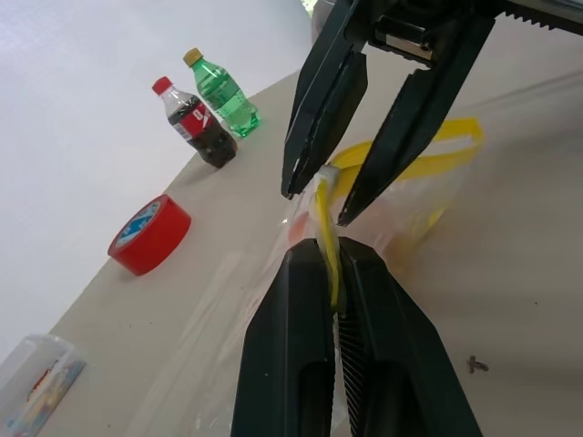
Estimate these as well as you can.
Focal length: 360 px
(1) distance from camera to the point at (541, 104)?
Solution: Approximately 0.226 metres.
(2) What's the depth to the point at (386, 133)?
Solution: Approximately 0.116 metres.
(3) Give an estimate of the distance between the point at (541, 104) and the point at (409, 239).
Solution: Approximately 0.124 metres.
(4) ok so the point at (403, 123) and the point at (13, 15), which one is further away from the camera in this shot
Solution: The point at (13, 15).
(5) How much deeper does the point at (190, 55) sit in the image than the point at (409, 239)?
Solution: Approximately 0.336 metres.
